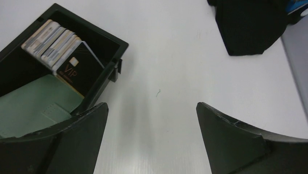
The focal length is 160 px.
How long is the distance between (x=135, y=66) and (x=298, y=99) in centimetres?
39.0

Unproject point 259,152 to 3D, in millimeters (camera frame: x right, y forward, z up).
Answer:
(42, 62, -26)

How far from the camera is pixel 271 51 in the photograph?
398 millimetres

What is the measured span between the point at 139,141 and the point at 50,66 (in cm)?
17.1

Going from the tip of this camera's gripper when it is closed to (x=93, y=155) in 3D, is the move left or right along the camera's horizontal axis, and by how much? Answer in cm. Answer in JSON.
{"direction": "left", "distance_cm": 4.2}

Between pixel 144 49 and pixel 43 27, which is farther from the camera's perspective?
pixel 144 49

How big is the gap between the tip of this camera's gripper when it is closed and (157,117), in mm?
136

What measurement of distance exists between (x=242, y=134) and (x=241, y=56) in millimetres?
350

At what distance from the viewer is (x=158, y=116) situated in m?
0.281

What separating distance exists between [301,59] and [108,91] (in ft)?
1.662

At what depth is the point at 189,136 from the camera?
28.3cm

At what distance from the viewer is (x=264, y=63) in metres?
0.380

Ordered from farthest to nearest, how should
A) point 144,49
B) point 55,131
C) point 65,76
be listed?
point 144,49, point 65,76, point 55,131

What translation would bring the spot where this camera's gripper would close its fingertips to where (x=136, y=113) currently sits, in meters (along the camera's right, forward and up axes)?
(-0.028, 0.125, -0.029)

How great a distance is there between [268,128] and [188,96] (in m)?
0.187

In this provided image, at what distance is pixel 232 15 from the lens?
1.252 feet

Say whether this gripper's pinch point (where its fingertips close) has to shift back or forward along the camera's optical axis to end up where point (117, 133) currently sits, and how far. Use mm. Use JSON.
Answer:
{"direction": "forward", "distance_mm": 108}

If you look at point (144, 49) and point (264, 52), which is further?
point (264, 52)

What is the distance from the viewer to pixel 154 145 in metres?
0.265

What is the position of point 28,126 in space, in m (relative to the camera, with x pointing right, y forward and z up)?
(-0.145, 0.181, -0.046)

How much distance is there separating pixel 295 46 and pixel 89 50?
53.3 cm

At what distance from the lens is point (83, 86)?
0.746 feet

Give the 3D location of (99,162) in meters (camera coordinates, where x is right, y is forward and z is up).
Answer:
(-0.082, 0.239, -0.116)

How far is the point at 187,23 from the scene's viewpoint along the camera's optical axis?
36.2 cm

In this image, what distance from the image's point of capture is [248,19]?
0.389 metres

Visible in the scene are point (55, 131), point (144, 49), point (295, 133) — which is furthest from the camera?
point (295, 133)

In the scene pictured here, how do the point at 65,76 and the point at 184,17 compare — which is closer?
the point at 65,76
